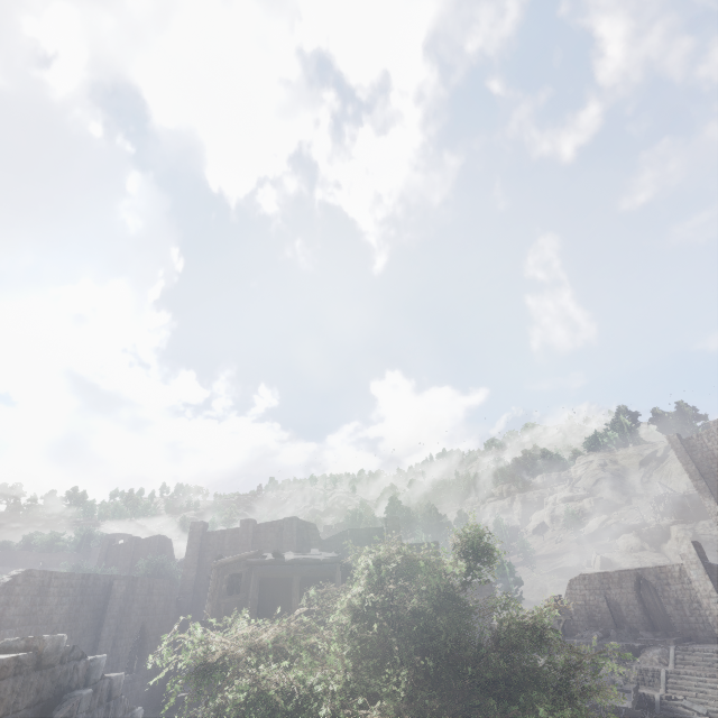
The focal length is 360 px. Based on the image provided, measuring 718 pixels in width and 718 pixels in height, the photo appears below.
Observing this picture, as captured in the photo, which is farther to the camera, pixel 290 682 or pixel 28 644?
pixel 28 644

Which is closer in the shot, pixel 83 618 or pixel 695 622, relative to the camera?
pixel 83 618

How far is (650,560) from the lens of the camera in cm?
5962

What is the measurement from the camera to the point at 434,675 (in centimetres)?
580

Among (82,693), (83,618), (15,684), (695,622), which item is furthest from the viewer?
(695,622)

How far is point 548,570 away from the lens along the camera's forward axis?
73.4 meters

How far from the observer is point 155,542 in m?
55.2

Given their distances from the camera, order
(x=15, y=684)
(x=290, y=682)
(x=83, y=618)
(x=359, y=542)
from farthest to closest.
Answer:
(x=359, y=542) → (x=83, y=618) → (x=15, y=684) → (x=290, y=682)

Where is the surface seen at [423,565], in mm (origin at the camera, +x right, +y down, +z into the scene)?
(975, 3128, 5426)

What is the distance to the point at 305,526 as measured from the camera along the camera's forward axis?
114ft

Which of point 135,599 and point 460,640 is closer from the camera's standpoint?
point 460,640

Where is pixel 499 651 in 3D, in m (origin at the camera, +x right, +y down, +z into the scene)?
(2.62, 5.43, 6.67)

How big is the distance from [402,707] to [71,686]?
249 inches

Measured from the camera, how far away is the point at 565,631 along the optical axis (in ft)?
115

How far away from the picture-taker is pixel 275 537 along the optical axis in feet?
113

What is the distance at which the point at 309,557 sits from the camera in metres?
20.3

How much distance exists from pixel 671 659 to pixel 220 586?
30555 millimetres

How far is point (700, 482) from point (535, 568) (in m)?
39.5

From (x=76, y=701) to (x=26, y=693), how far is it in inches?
41.3

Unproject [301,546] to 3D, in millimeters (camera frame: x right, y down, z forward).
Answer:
(-5432, 17666, 33750)

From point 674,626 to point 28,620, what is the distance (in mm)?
43498

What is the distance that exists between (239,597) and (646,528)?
2862 inches

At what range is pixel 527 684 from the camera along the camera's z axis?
597cm
